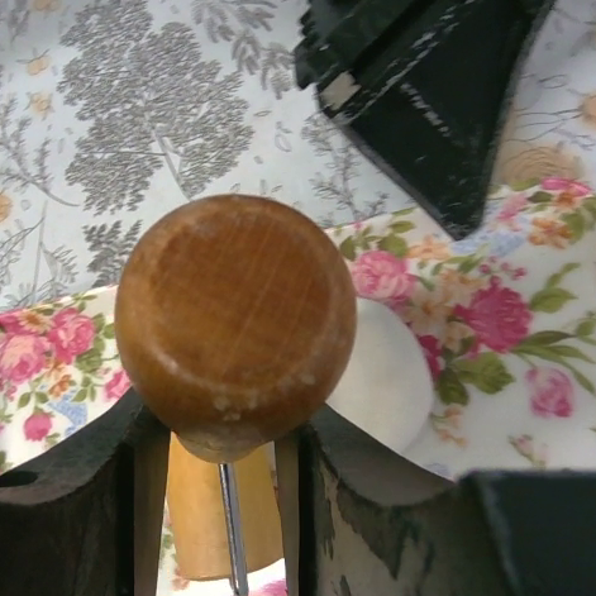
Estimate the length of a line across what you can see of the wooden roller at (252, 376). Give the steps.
True span ≈ 3.3 cm
Endpoints: (148, 406), (351, 349)
Span in pixels = √((351 − 148)² + (406 − 349)²) = 211 px
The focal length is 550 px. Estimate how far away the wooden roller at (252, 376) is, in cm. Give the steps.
Depth = focal length × true span / span in pixels = 550 × 3.3 / 211 = 8.6 cm
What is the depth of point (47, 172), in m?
0.308
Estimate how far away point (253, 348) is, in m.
0.082
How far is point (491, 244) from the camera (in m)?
0.221
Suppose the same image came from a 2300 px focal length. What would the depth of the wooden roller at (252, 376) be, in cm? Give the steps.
Depth = focal length × true span / span in pixels = 2300 × 3.3 / 211 = 36.0 cm
